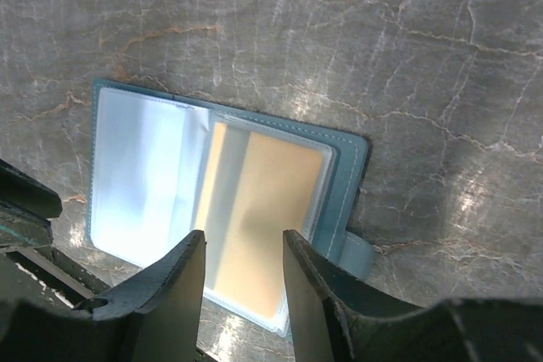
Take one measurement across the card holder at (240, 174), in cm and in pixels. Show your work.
Physical size ≈ 9.9 cm
Edges: (205, 294), (245, 112)
Apparent size = √((245 - 205)² + (294 - 112)²) = 186 px
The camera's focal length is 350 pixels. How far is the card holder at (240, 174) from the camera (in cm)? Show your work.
Distance from the camera = focal length × physical size / apparent size = 350 × 9.9 / 186 = 18.6 cm
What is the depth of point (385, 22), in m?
0.137
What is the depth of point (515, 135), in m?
0.124
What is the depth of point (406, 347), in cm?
4.2
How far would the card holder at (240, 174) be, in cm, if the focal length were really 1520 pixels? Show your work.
Distance from the camera = focal length × physical size / apparent size = 1520 × 9.9 / 186 = 80.9 cm
